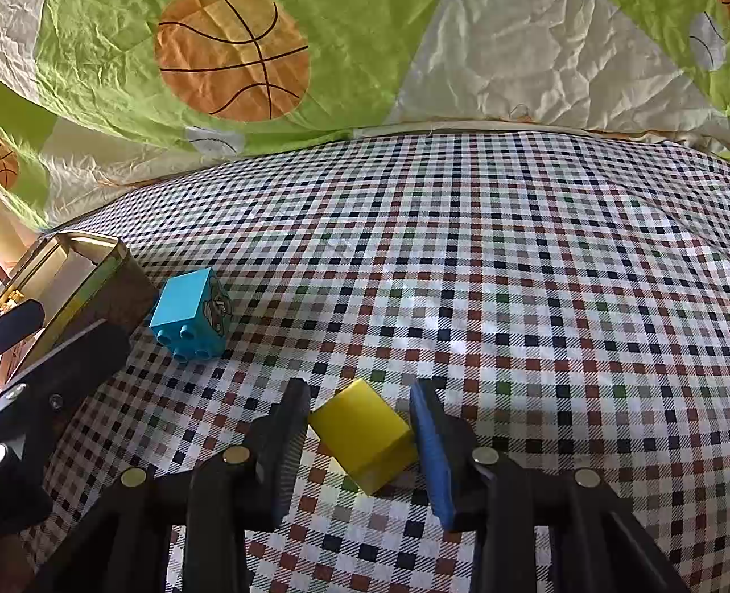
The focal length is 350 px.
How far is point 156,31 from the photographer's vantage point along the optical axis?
220mm

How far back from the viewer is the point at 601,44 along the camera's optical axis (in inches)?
7.69

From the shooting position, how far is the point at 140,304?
0.21m

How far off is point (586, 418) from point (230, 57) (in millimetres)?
371

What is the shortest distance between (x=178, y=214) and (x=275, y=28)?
0.21m

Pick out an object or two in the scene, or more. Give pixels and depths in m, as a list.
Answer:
- checked cloth [524,276]: 0.172 m

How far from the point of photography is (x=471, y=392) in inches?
5.37

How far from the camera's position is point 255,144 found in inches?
13.50

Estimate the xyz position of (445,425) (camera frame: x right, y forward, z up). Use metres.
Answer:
(0.023, 0.092, -0.036)

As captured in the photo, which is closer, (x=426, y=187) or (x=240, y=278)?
(x=240, y=278)

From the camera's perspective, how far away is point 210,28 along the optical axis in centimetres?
22.7

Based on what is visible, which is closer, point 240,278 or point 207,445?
point 207,445

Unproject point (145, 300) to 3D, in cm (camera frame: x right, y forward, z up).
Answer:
(-15.5, 21.2, -0.3)

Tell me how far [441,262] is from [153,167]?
40.0 cm

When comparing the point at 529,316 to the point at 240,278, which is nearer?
the point at 529,316

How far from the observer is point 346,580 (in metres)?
0.09

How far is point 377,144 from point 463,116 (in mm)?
88

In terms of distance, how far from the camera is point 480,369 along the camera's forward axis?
5.61 inches
